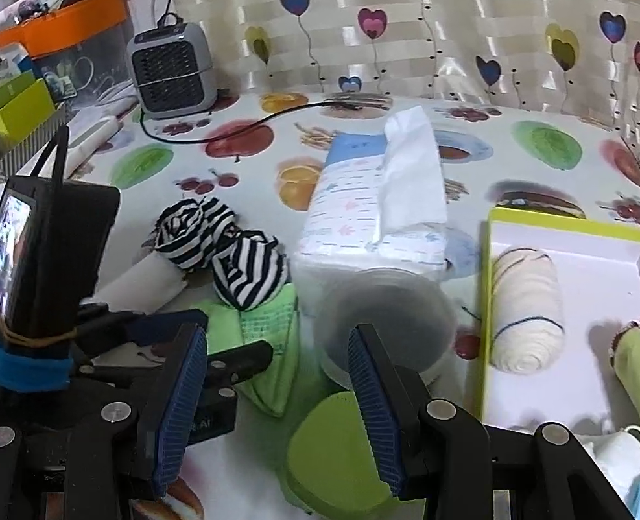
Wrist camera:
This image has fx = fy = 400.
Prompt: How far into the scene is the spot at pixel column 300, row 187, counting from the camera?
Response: approximately 0.370 m

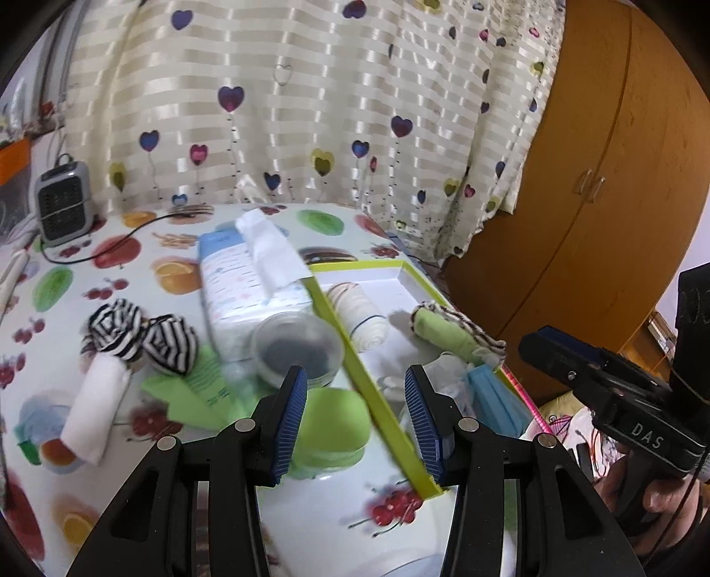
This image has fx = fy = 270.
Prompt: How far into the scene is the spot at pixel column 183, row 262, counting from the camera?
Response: approximately 0.313 m

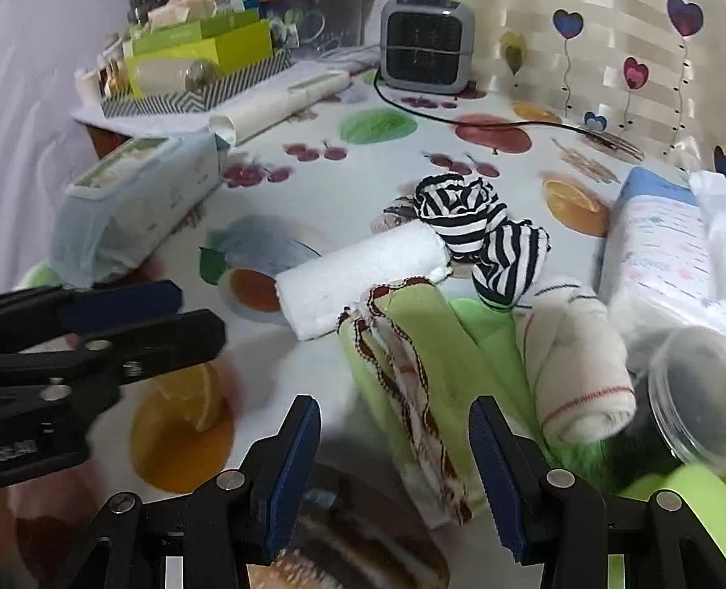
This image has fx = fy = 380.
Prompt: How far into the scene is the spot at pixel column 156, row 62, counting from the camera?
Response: approximately 0.444 m

